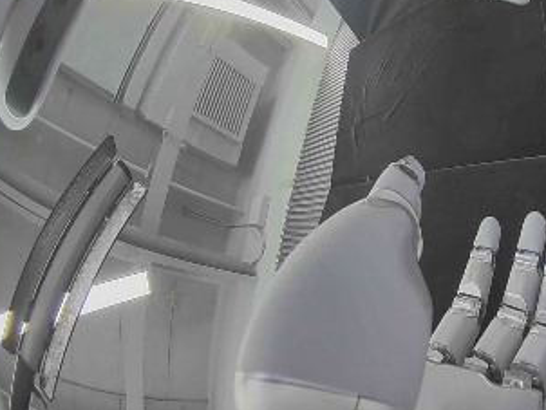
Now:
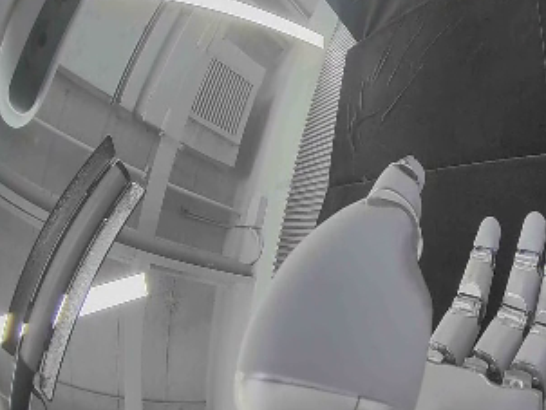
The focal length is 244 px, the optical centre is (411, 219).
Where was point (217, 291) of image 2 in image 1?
[219, 290]
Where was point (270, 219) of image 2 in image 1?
[272, 218]
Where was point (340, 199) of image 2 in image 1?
[342, 199]
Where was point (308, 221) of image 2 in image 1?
[309, 220]
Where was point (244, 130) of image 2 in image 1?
[247, 130]
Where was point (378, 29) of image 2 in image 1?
[381, 29]
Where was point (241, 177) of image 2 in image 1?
[243, 177]
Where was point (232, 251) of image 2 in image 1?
[234, 251]
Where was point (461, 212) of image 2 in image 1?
[463, 212]
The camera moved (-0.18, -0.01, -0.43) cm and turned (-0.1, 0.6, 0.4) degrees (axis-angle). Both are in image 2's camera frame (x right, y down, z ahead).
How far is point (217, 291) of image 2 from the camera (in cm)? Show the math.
In image 1: (219, 290)
Lens distortion: too large to triangulate
Depth ≈ 199.2 cm
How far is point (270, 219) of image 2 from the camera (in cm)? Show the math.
In image 1: (272, 218)
Lens distortion: too large to triangulate
Depth ≈ 172.9 cm
